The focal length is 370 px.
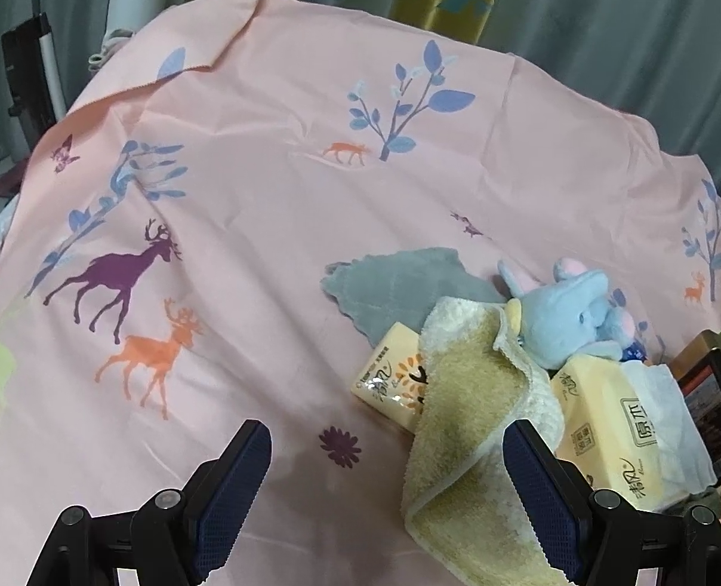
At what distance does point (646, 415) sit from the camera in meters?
0.177

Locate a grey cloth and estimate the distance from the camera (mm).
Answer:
[404, 288], 266 mm

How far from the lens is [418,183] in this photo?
0.416 metres

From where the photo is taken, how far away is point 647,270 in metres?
0.446

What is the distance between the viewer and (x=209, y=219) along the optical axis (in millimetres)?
289

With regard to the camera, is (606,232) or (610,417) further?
(606,232)

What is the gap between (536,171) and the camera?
46.2 cm

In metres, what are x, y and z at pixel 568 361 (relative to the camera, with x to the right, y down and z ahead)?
(0.142, 0.044, 0.219)

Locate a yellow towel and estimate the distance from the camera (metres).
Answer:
[475, 455], 0.157 metres

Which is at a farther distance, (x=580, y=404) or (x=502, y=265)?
(x=502, y=265)

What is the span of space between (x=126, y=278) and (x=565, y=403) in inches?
12.29

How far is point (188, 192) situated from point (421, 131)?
1.040 ft

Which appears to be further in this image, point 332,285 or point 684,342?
point 684,342

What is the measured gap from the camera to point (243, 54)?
44.7cm

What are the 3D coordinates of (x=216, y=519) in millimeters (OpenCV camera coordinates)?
(-34, 51, 68)

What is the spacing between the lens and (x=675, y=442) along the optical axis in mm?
170

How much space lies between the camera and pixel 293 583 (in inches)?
5.12

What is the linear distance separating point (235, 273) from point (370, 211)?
0.157 m

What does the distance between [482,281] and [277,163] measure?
0.254 m

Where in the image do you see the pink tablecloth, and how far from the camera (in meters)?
(249, 251), 0.275 meters

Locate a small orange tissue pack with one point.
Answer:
(391,377)
